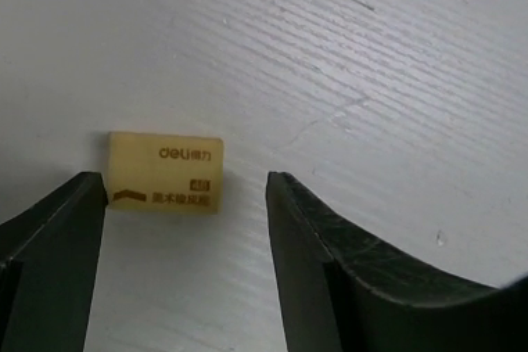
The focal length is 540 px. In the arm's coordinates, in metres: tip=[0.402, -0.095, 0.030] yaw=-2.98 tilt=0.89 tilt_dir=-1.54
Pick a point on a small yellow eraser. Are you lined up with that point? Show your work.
Small yellow eraser: at (160, 173)
Spot straight below the gripper: (181, 180)
Gap right in the picture ≈ -0.007 m
Gap up in the picture ≈ 0.002 m
Picture right, in the arm's axes = (cos(yaw), sin(yaw)) = (cos(-2.98), sin(-2.98)) = (-0.987, -0.161)
Picture up, in the arm's axes = (-sin(yaw), cos(yaw)) = (0.161, -0.987)
Move = gap right × picture right + gap up × picture up = -0.007 × (-0.987, -0.161) + 0.002 × (0.161, -0.987) = (0.007, -0.001) m
Target = tip + move = (0.402, -0.095) + (0.007, -0.001) = (0.409, -0.096) m
Distance to move = √(0.007² + (-0.001)²) = 0.007 m
Lined up (within 0.02 m)? 0.007 < 0.02, so yes
